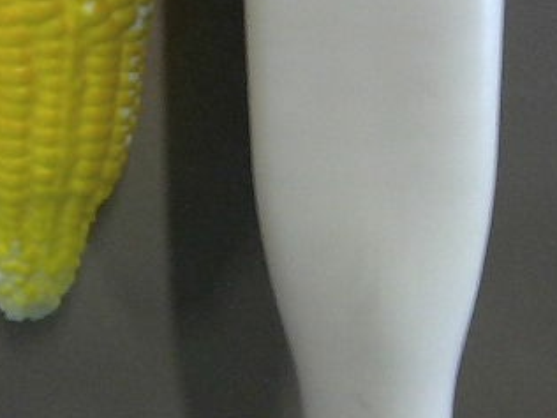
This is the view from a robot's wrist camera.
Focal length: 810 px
Give me the range from the camera to the point at [13, 127]. [centimetres] Digits only.
16.3

Distance of the point at [309, 159] from the lens (centimetres)? Digits only.
11.3

Which one is deeper in the image, the point at [416, 373] or the point at [547, 159]?
point at [547, 159]

what depth is the point at [371, 207] at
[centimetres] Digits only.
11.2

How far is the point at [466, 253] from me, looking through this camera (centimetres)? Digits only.
11.7

Please tell me the depth of the point at [369, 53] as seen from the camera. [centimetres] Digits only.
10.6

